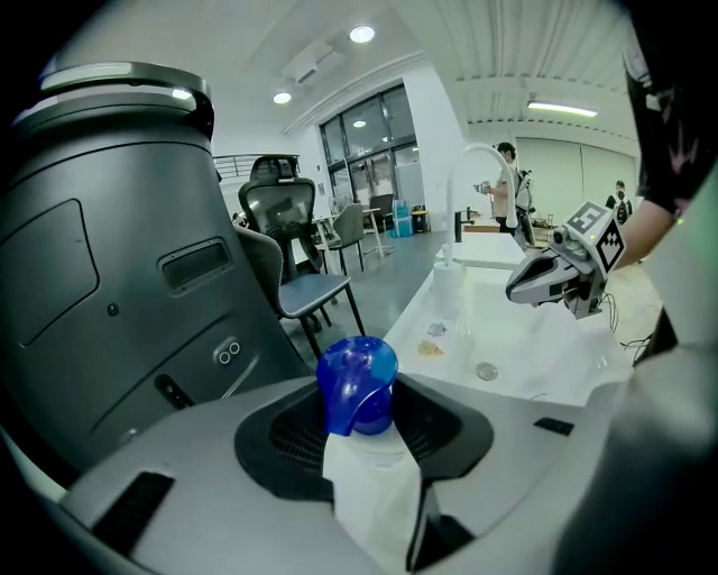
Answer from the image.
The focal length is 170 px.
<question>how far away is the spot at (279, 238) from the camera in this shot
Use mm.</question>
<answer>The camera is 967 mm from the spot at (279, 238).</answer>
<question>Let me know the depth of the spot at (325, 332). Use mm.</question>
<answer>Roughly 1164 mm.</answer>
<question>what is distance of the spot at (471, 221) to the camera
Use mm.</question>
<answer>Roughly 813 mm.</answer>
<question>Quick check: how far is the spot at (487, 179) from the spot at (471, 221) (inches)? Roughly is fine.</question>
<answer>About 138 in apart.</answer>
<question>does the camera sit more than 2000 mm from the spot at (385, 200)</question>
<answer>yep</answer>
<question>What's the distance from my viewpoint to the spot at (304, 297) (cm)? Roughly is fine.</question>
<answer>I'd estimate 72 cm.</answer>
